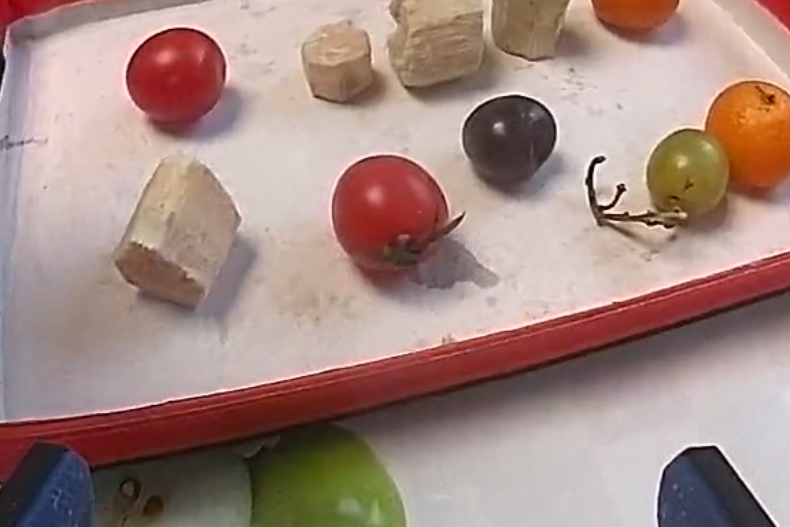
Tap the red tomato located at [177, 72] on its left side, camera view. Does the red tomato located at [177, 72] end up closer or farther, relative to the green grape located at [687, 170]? closer
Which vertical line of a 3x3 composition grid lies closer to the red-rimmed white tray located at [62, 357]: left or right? left
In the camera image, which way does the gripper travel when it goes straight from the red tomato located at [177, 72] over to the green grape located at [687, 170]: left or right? right
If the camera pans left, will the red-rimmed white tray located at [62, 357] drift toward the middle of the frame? yes
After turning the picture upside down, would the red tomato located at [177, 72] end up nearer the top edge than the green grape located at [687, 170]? no
